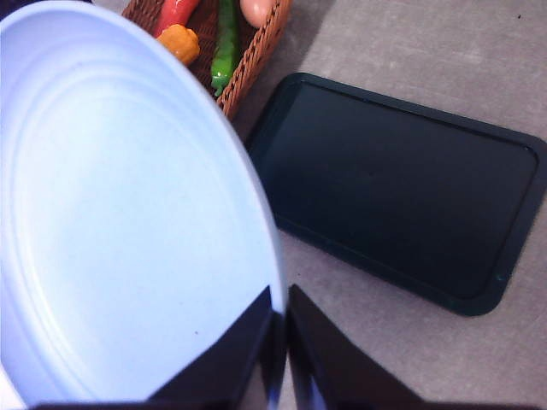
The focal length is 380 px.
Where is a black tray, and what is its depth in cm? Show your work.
Pixel: (422, 196)
Edge pixels: (257, 125), (525, 236)
Size in pixels = √((525 - 257)² + (236 - 125)²) = 290 px
True size ≈ 26.5 cm
Depth = focal length × true size / size in pixels = 380 × 26.5 / 290 = 34.7 cm
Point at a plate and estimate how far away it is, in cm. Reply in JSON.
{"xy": [139, 239], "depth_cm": 15.7}
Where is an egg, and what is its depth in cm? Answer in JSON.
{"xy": [259, 16], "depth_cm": 41.0}
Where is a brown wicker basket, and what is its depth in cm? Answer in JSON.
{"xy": [257, 43], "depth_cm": 38.0}
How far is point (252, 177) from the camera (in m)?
0.097
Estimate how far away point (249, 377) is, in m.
0.072
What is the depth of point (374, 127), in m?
0.373
